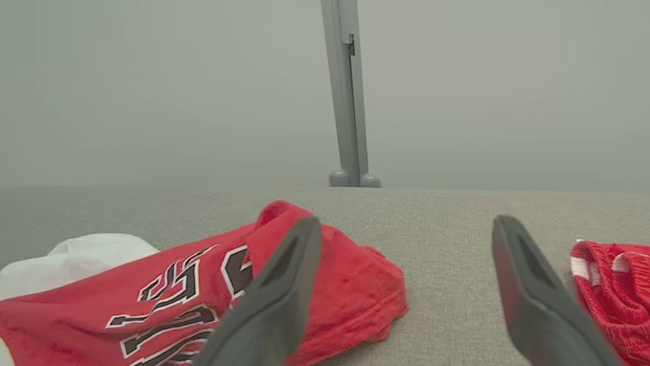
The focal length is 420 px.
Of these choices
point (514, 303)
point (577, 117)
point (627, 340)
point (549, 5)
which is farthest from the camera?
point (577, 117)

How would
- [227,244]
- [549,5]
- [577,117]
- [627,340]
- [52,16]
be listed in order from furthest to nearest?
1. [52,16]
2. [577,117]
3. [549,5]
4. [227,244]
5. [627,340]

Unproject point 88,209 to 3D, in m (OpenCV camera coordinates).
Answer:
(-0.279, 0.031, 0.553)

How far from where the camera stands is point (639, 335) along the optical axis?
225 millimetres

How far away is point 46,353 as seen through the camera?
0.931ft

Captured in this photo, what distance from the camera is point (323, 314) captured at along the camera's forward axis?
27.1 cm

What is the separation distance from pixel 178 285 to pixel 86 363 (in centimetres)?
6.8

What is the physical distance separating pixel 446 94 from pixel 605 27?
0.272 metres

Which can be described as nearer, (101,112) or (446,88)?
(446,88)

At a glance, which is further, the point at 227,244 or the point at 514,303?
the point at 227,244

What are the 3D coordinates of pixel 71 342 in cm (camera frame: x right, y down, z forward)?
(-15.6, 9.9, 28.6)

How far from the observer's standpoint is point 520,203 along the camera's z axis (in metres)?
0.462

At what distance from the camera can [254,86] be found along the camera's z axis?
0.830 meters

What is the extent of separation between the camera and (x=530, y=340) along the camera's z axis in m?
0.075

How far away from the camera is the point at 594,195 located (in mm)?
466

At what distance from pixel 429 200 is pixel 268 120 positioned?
1.505 ft

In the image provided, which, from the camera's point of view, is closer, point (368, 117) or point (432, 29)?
point (432, 29)

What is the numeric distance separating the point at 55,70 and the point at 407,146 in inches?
28.02

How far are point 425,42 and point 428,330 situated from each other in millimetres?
530

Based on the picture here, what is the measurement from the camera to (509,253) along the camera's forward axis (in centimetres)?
8.6

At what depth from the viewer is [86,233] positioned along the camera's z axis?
494 mm

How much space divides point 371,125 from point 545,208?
1.335 feet

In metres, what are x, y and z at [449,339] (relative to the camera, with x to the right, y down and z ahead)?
(0.088, 0.112, 0.290)
